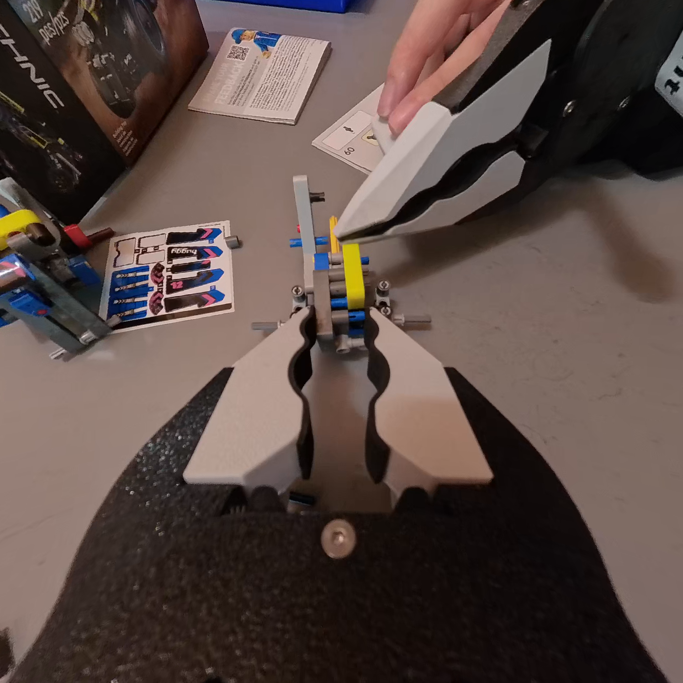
camera to point <102, 266> distance pls
Report lengths in cm.
Answer:
20
Tell me how far it is between point <591, 108> and point <466, 295>. Report lengths in cm.
Answer:
10
the depth at point <528, 122> (cm)?
Answer:
14
Estimate depth: point <466, 295>. Report lengths in cm.
Answer:
19
Tell me how far into the scene point <591, 108> sits, measured from the camera. Report lengths in cm.
Answer:
13
Is point <325, 313> less than 6 cm from the camera?
Answer:
No
What's the length of the vector from point <338, 94> to point <528, 122> (cm)?
Answer:
21
How far is point <653, 3> from point <325, 313> (cm)?
Answer:
17
